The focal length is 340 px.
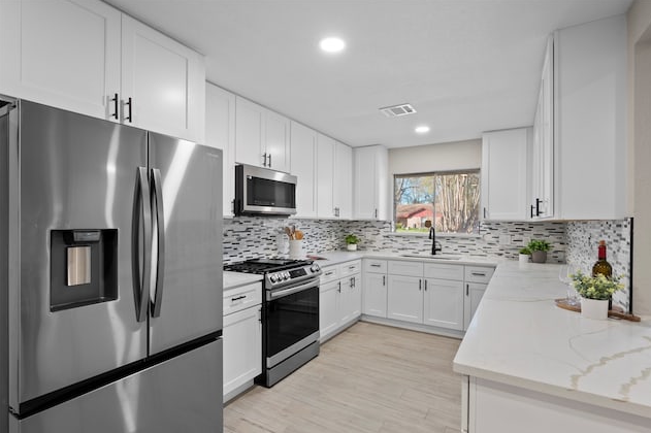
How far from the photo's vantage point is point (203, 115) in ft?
7.09

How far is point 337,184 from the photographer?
4.39 metres

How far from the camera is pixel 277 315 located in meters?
2.72

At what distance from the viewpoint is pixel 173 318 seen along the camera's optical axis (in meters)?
1.69

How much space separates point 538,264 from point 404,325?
1602 millimetres

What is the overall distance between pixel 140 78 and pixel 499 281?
2.70 m

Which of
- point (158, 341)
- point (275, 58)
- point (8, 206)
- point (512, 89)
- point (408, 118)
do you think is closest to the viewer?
point (8, 206)

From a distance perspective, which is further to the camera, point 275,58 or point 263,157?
point 263,157

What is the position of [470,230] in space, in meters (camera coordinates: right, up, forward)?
(1.89, -0.18, 4.44)

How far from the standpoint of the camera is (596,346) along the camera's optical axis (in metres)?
1.27

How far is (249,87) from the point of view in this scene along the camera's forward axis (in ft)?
8.74

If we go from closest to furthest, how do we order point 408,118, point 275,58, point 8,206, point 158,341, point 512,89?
point 8,206 < point 158,341 < point 275,58 < point 512,89 < point 408,118

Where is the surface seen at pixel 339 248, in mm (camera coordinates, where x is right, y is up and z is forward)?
(215, -483, 5101)

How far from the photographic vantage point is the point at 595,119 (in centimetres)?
164

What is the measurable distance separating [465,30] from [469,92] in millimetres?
967

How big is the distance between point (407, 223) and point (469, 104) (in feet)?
7.24

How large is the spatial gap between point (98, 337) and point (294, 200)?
217cm

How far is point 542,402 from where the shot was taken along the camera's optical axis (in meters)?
1.06

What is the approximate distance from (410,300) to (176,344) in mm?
2946

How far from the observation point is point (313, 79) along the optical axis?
2.52 m

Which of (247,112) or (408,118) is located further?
(408,118)

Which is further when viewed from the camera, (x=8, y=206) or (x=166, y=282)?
(x=166, y=282)

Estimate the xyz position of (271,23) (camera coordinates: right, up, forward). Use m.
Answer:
(-0.28, 1.01, 1.80)
